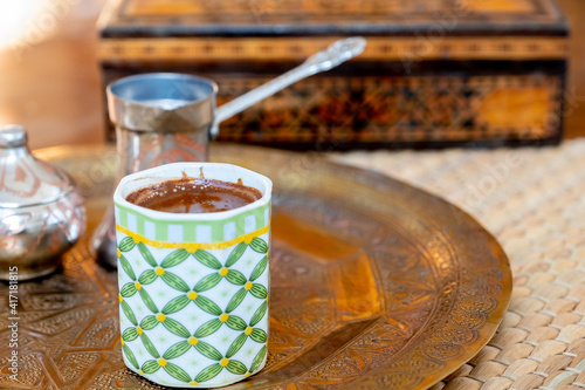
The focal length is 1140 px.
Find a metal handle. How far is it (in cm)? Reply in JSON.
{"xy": [293, 76], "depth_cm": 44.5}
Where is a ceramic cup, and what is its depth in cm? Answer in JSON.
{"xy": [193, 282], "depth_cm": 35.1}
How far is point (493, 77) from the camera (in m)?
0.612
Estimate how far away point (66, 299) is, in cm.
41.7
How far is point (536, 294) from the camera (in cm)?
43.1
